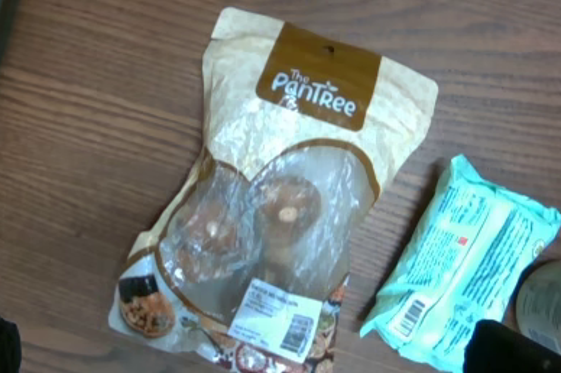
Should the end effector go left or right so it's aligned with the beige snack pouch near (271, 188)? Right.
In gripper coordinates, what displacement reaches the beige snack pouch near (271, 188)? Right: 2.0 centimetres, down: 6.0 centimetres and forward: 18.0 centimetres.
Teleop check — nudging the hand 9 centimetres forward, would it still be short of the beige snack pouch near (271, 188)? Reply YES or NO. YES.
